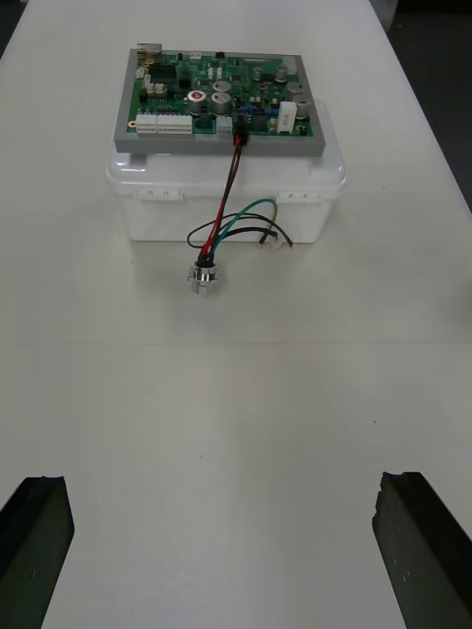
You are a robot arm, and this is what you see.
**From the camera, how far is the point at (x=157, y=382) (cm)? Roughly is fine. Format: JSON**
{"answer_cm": 39}

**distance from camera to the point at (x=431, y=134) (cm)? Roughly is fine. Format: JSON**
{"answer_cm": 64}

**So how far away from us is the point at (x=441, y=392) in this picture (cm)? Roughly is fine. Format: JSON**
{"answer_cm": 41}

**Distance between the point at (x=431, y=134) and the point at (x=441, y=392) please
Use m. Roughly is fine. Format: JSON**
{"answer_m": 0.46}

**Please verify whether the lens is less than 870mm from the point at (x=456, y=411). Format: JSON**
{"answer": true}

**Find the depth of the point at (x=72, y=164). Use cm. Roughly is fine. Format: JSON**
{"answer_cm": 54}

